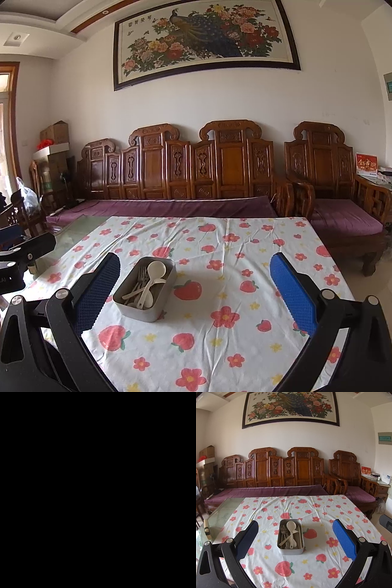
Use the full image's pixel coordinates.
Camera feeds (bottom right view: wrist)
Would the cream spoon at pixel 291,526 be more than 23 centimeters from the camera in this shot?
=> yep
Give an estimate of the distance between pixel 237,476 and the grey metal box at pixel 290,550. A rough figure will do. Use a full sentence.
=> As the crow flies, pixel 237,476 to the grey metal box at pixel 290,550 is 166 centimeters.
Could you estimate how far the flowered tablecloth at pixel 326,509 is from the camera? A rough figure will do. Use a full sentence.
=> The scene depth at the flowered tablecloth at pixel 326,509 is 69 centimeters.
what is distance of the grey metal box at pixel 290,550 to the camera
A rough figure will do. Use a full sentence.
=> The range from the camera to the grey metal box at pixel 290,550 is 33 centimeters.
